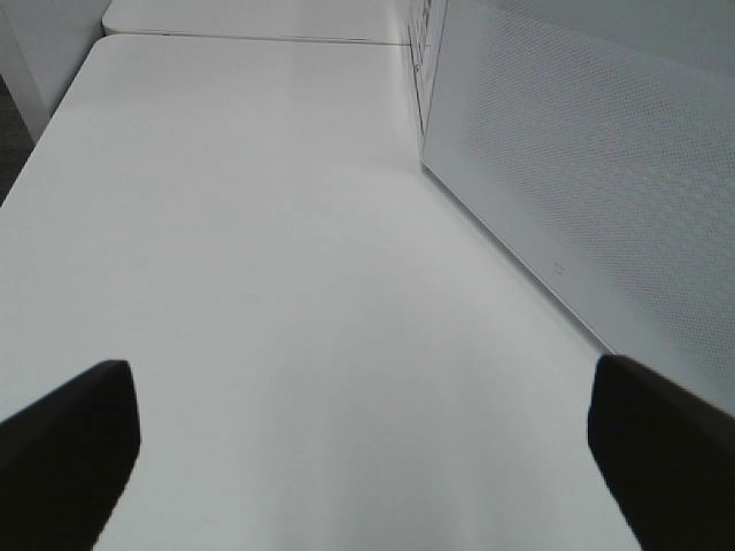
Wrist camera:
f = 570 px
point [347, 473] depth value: 0.333 m
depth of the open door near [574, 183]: 0.370 m
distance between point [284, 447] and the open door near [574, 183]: 0.248 m
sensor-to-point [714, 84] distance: 0.270 m
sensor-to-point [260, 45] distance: 0.662 m
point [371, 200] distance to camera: 0.497 m
